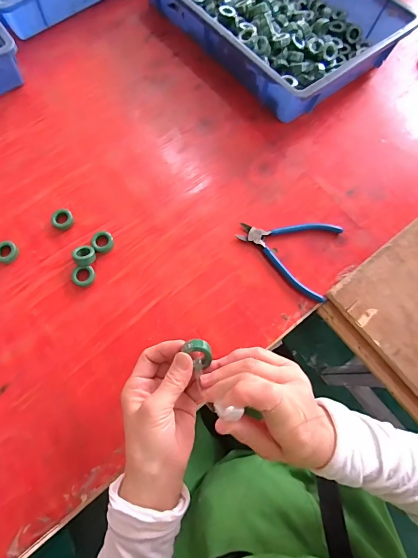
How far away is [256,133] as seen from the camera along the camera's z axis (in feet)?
1.775

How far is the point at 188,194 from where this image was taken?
0.500m

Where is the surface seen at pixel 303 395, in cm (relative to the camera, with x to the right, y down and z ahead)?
(7.8, 9.6, 30.1)

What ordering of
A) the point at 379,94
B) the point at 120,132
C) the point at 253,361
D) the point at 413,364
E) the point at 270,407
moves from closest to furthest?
1. the point at 270,407
2. the point at 253,361
3. the point at 413,364
4. the point at 120,132
5. the point at 379,94

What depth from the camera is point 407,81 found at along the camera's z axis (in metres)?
0.617

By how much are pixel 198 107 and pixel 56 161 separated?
253 millimetres

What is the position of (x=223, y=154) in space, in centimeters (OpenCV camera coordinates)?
(2.2, -20.0, 52.1)

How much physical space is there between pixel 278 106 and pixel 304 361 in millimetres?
896

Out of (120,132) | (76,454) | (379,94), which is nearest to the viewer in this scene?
(76,454)

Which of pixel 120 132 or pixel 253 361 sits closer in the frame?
pixel 253 361

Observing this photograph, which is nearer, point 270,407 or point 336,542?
point 270,407

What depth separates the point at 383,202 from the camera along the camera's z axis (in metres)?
0.533

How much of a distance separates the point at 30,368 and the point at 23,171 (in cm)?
30.6

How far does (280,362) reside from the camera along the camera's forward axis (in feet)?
1.075

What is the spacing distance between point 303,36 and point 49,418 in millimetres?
700

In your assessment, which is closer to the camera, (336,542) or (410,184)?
(336,542)

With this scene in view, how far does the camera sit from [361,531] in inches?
17.11

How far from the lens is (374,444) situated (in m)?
0.347

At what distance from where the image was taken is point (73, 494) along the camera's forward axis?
0.388 metres

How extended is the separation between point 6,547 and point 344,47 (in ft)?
2.852

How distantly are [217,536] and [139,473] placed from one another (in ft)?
0.528

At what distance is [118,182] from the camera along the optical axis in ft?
1.652

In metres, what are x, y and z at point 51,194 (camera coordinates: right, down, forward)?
(-0.247, -0.132, 0.491)
